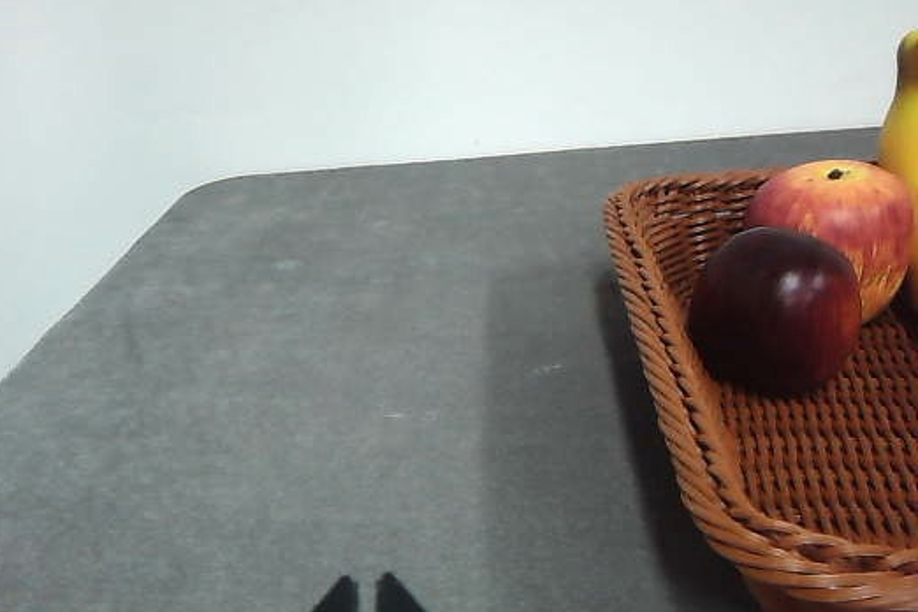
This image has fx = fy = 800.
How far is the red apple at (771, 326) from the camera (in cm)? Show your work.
True size ≈ 6.3 cm
Edge pixels: (753, 387), (801, 232)
Apparent size = √((801 - 753)² + (387 - 232)²) = 162 px
Distance = focal length × true size / apparent size = 800 × 6.3 / 162 = 31.1 cm
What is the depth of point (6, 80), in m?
0.714
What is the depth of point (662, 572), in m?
0.275
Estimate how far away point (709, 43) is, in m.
0.636
